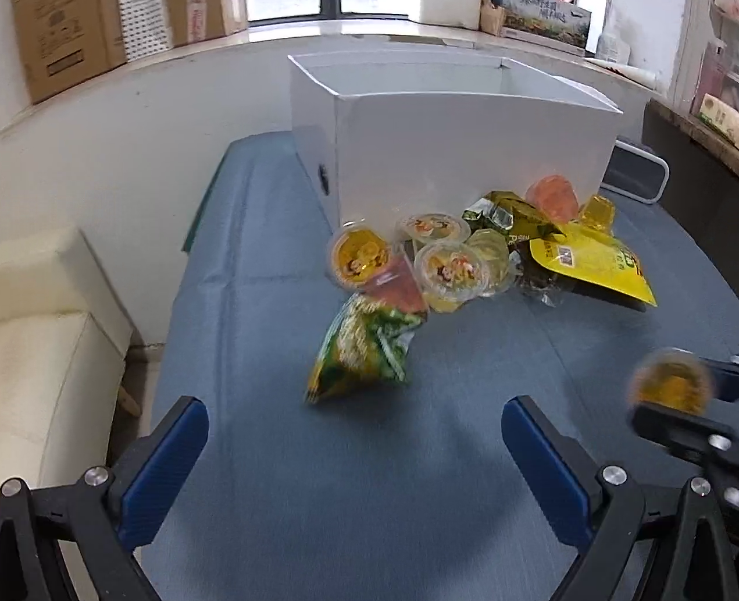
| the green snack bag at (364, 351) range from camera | 175 millimetres. |
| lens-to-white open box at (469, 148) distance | 231 millimetres. |
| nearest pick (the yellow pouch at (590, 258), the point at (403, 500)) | The point at (403, 500). |
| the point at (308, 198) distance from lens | 318 millimetres. |
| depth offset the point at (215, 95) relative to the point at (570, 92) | 141 millimetres. |
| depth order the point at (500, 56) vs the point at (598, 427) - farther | The point at (500, 56). |
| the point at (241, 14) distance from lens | 619 millimetres. |
